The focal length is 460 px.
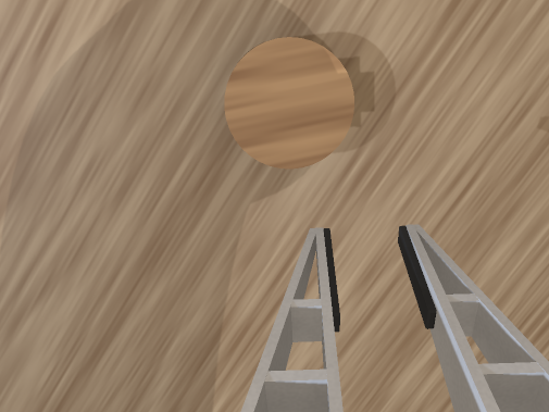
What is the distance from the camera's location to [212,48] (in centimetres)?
20.9

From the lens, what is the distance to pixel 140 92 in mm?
214

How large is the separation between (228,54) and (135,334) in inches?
6.12

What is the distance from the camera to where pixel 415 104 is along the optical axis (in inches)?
8.75

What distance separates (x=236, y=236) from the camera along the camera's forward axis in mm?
240

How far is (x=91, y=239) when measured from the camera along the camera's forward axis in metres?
0.236

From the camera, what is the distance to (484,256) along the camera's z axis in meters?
0.253

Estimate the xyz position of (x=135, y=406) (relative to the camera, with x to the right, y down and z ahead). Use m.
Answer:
(-0.078, 0.113, 0.271)

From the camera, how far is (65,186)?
226 mm

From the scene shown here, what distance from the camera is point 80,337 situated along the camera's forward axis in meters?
0.254

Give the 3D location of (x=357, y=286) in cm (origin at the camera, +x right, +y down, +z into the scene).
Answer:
(4.6, 4.4, 25.4)

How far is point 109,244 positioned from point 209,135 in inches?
2.98

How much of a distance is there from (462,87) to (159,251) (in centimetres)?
17.4
